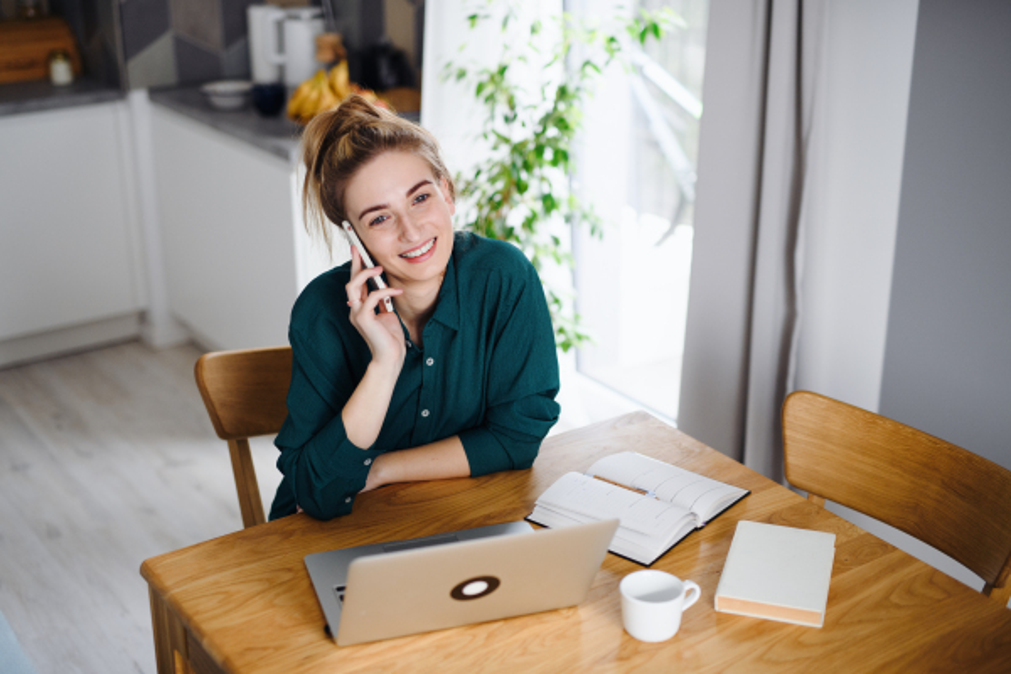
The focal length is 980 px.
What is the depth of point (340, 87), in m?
2.957
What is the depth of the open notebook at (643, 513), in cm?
136.6
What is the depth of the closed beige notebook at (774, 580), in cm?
121.5
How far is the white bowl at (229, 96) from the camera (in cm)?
324.2
